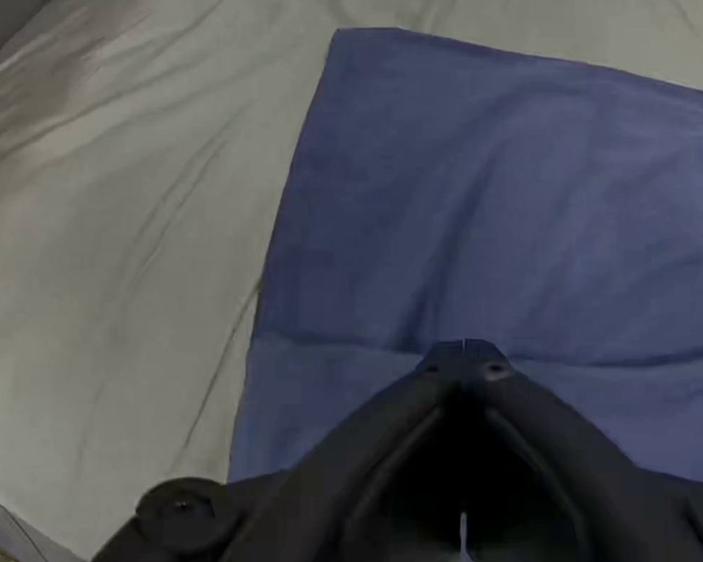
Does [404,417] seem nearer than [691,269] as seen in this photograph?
Yes

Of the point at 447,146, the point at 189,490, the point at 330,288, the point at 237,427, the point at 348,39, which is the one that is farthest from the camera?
the point at 348,39

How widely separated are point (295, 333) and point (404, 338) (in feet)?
0.18

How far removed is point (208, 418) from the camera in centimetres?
19.3

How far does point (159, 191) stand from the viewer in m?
0.25

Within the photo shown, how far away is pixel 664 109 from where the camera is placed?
0.833ft

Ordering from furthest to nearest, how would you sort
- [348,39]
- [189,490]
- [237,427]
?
[348,39]
[237,427]
[189,490]

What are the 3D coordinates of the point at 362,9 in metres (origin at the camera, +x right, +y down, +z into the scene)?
(-0.001, -0.251, 0.326)

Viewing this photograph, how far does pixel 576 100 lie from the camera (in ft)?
0.86

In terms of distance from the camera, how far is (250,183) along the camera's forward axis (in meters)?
0.25

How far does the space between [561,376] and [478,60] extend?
0.831 feet

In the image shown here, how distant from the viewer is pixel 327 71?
0.937 ft

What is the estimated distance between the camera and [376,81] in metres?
0.28

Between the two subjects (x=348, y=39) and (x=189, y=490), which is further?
(x=348, y=39)

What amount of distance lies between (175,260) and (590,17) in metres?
0.47

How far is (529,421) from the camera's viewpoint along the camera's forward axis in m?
0.07

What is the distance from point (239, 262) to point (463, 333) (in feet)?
0.41

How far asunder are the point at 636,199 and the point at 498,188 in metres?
0.10

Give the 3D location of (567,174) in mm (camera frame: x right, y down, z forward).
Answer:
(142, -67, 236)

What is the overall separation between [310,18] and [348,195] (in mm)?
207

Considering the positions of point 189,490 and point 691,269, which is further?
point 691,269

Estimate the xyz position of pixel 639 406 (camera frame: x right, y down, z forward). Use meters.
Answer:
(0.143, 0.076, 0.174)

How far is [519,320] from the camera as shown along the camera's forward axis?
0.655 ft
